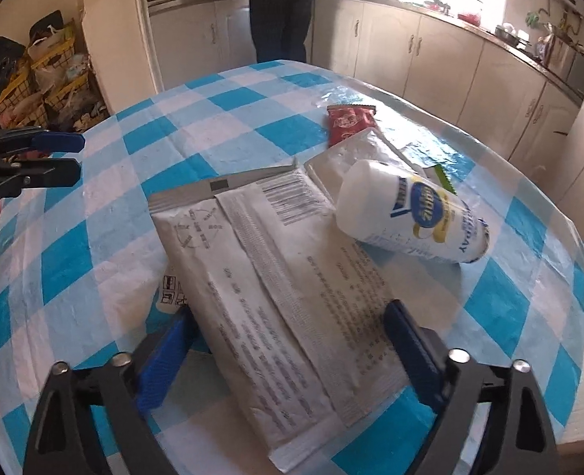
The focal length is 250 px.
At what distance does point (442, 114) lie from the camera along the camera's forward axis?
1238 millimetres

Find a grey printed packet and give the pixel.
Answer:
(283, 294)

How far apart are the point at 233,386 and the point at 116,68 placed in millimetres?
1168

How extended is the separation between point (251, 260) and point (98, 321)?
10.4 centimetres

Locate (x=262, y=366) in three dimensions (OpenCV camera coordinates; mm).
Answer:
(-11, 50, 88)

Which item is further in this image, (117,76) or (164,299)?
(117,76)

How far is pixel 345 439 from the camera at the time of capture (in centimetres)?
8.4

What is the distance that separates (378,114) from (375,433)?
286 mm

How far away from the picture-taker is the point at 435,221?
0.345 ft

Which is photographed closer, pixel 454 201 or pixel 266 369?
pixel 266 369

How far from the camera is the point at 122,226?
0.485 ft

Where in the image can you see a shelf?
[59,87]

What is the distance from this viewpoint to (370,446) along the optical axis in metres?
0.08

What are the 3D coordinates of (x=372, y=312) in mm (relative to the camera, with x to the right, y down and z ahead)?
(37, 35, 108)

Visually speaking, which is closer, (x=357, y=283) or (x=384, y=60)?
(x=357, y=283)

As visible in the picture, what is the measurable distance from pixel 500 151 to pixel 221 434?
1.72 m

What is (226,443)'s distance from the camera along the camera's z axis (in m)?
0.08

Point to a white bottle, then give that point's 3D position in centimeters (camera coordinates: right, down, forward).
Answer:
(413, 221), at (5.5, -0.7, 10.4)

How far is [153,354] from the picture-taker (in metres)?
0.07

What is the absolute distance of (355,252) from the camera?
11.9cm
